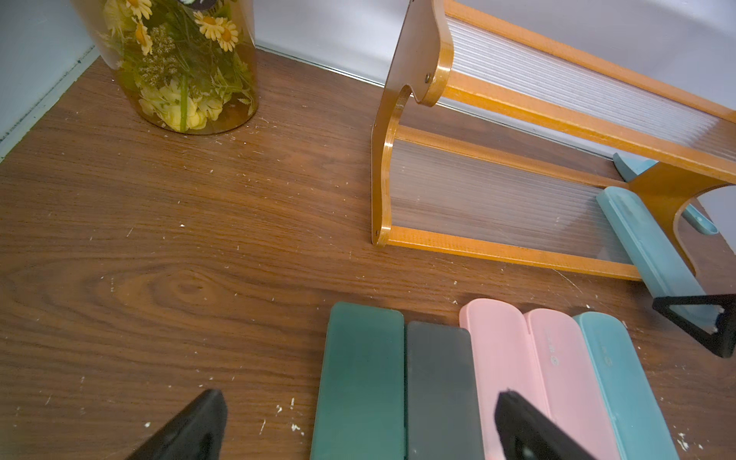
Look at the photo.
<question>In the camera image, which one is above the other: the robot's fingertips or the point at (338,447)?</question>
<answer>The robot's fingertips.</answer>
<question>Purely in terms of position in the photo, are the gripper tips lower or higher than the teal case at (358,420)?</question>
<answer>Higher.</answer>
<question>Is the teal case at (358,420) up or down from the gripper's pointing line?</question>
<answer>Down.</answer>
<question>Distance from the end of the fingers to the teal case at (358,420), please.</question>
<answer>13.6 centimetres.</answer>
